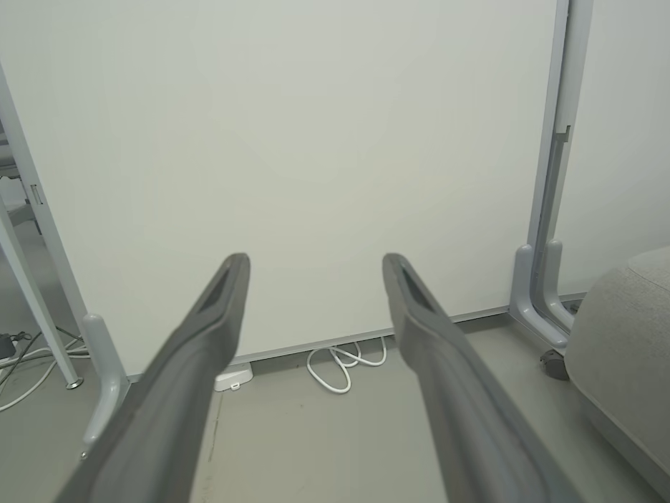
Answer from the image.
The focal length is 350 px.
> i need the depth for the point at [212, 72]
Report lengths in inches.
Roughly 21.8 inches
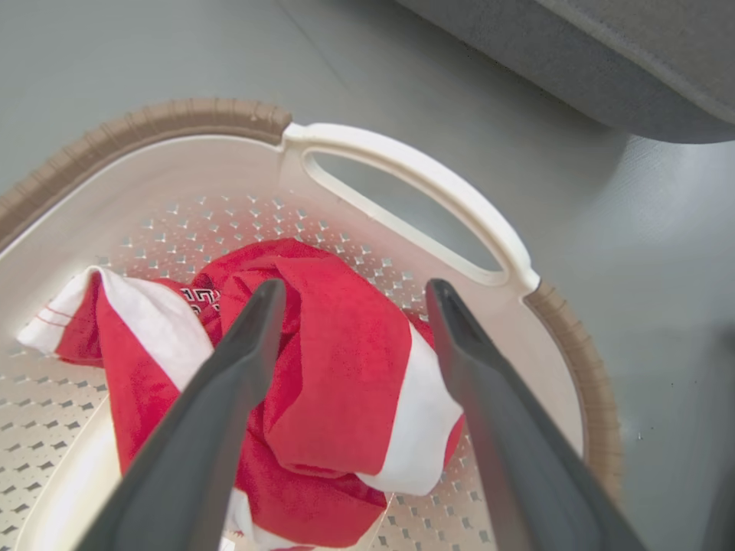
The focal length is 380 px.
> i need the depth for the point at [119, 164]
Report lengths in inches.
Roughly 5.9 inches
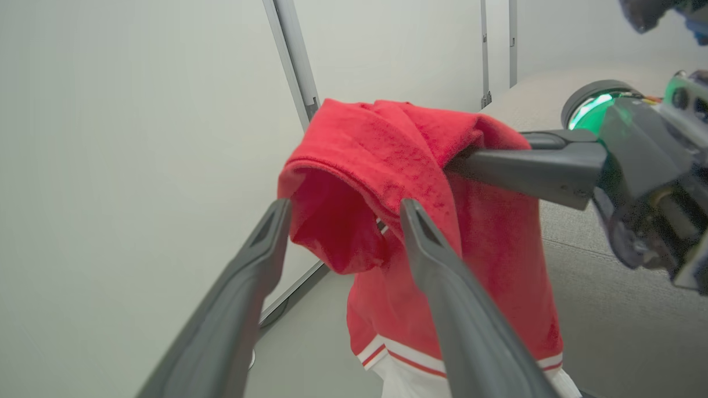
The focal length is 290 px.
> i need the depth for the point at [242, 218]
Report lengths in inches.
Roughly 24.3 inches
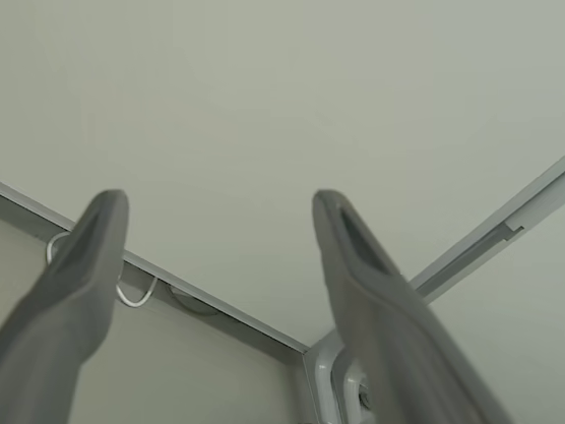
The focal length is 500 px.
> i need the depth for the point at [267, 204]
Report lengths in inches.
Roughly 30.6 inches
